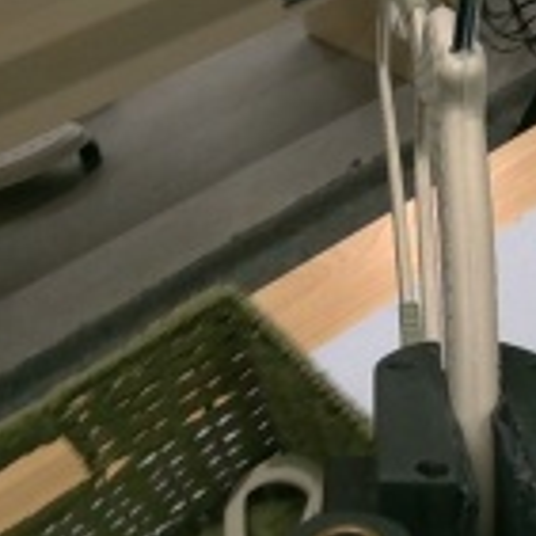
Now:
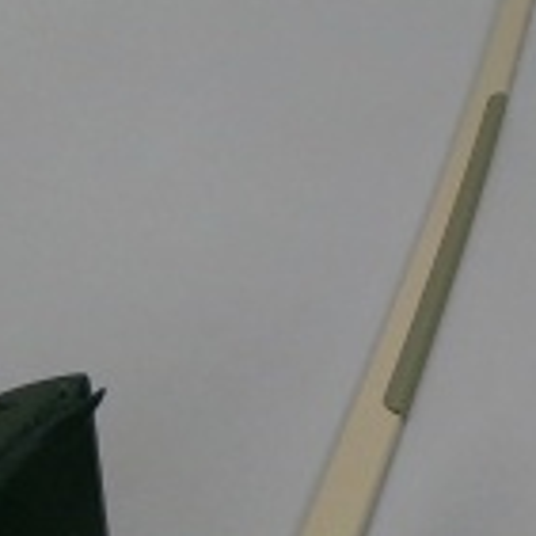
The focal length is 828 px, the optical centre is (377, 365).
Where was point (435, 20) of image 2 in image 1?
out of view
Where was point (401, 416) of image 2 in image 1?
out of view
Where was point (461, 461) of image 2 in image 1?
out of view
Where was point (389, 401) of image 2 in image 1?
out of view
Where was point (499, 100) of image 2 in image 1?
out of view
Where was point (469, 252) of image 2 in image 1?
out of view
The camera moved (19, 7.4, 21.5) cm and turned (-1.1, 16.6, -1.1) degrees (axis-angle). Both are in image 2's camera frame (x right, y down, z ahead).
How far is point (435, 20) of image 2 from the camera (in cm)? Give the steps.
Match in image 1: out of view, so can't triangulate
Estimated depth ≈ 32.7 cm
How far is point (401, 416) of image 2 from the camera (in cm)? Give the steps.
Match in image 1: out of view, so can't triangulate
Estimated depth ≈ 18.8 cm
